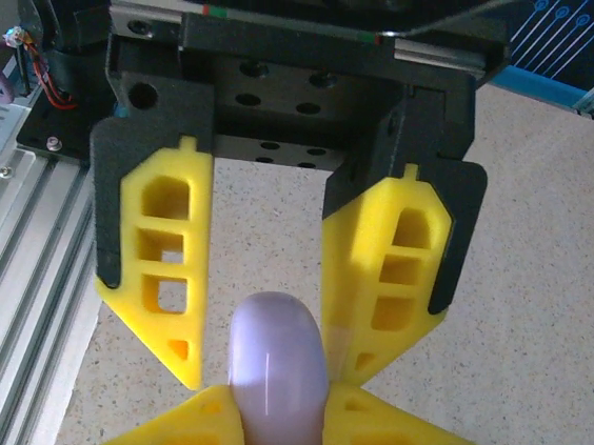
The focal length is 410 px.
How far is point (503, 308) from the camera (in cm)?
46.3
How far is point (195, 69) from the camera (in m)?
0.096
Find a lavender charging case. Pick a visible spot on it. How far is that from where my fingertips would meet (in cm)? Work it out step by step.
Where the fingertips would meet: pixel (283, 409), depth ≈ 9.3 cm
Lavender charging case: pixel (274, 368), depth ≈ 8.2 cm
Ahead = object depth − fingertip depth = 8.2 − 9.3 = -1.1 cm
Right of the fingertips ≈ -0.2 cm
Down from the fingertips ≈ -1.2 cm
Total distance = √(ahead² + right² + down²) = √((-1.1)² + (-0.2)² + (-1.2)²) = 1.6 cm
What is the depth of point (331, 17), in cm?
9.2
